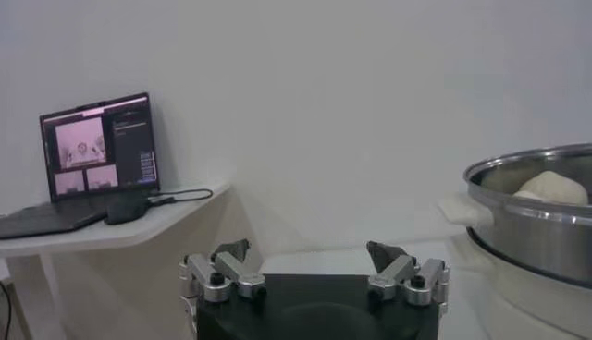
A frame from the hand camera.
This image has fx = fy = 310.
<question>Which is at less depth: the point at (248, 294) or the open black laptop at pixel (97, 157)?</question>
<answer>The point at (248, 294)</answer>
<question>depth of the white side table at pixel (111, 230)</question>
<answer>50.5 cm</answer>
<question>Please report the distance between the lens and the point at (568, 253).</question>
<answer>26.4 cm</answer>
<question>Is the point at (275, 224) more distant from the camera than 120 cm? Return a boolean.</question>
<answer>False</answer>
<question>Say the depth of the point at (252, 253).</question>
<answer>80.3 cm</answer>
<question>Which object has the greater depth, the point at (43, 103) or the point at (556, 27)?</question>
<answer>The point at (43, 103)</answer>
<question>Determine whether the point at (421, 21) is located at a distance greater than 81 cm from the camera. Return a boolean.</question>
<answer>False</answer>
